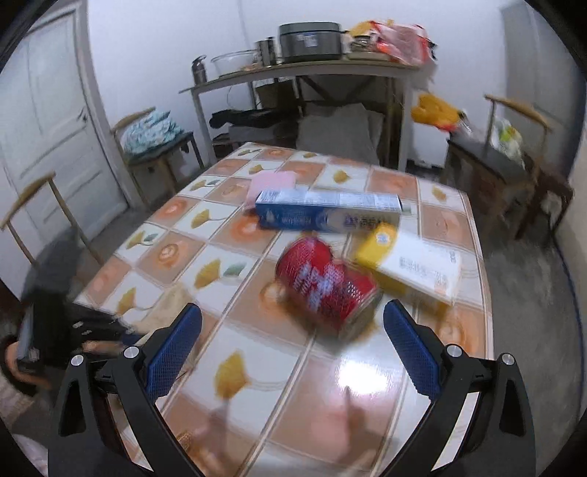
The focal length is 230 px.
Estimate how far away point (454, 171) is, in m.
1.180
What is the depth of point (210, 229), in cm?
35.6
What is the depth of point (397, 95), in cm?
131.1
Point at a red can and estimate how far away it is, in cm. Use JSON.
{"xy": [341, 297], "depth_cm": 17.1}
